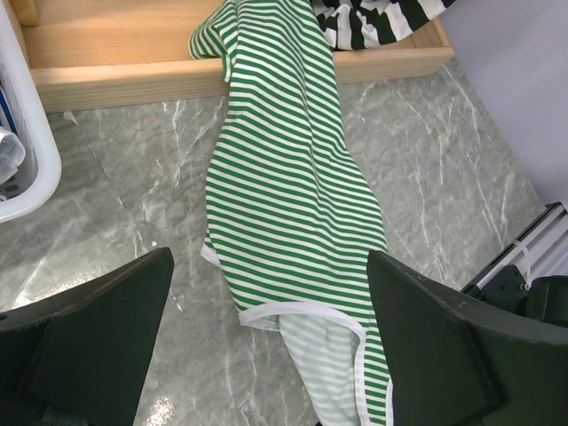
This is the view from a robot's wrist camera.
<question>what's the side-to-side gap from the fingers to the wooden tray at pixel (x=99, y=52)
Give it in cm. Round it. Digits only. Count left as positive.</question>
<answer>20</answer>
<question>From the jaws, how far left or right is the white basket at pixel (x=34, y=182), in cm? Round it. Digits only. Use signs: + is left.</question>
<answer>17</answer>
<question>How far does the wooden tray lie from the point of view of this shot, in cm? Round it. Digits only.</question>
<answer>38</answer>
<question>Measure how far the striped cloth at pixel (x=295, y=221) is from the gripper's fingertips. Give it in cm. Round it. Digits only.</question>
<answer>22</answer>
